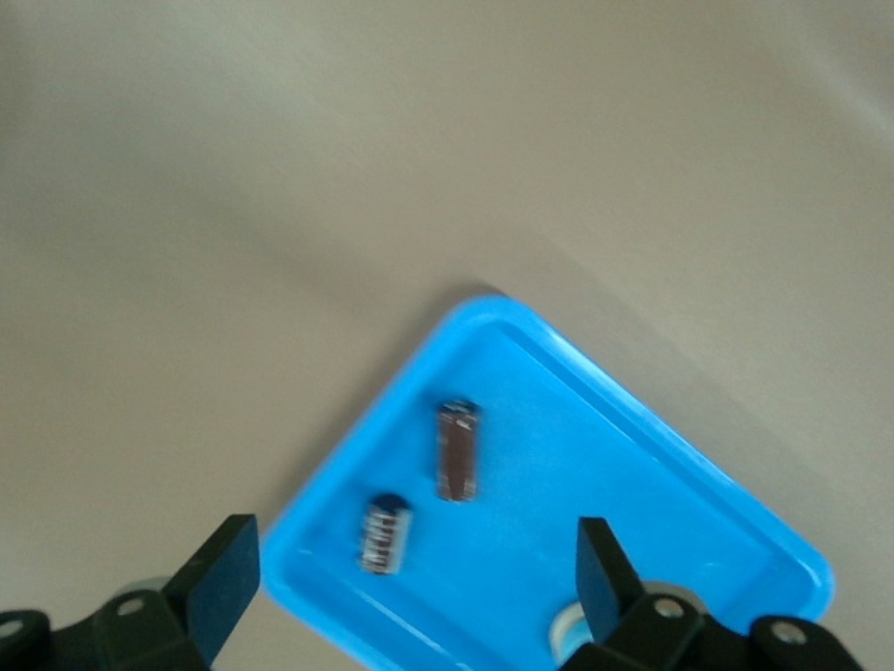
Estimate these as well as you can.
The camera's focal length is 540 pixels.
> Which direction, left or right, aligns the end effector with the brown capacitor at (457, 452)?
right
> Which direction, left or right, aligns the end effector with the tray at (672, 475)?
right
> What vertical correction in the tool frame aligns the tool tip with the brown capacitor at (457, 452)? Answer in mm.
24 down
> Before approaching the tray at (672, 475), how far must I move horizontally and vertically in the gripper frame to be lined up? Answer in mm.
165 right, 51 down
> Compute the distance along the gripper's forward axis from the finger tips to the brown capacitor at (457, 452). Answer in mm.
179
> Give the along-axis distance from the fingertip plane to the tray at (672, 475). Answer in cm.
21.0
